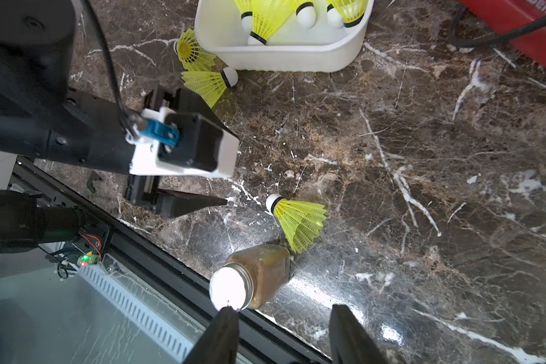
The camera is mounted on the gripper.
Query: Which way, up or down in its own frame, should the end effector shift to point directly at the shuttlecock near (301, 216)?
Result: down
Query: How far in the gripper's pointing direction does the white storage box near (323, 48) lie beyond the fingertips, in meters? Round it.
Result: about 0.23 m
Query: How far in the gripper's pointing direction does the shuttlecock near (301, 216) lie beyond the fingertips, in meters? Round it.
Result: about 0.17 m
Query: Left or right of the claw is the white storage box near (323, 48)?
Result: right
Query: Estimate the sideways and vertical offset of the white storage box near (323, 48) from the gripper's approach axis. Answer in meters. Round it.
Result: 0.04 m right, 0.11 m up
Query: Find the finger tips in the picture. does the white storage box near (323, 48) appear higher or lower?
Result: higher
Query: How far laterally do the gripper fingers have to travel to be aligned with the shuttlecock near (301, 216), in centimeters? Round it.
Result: 2 cm right
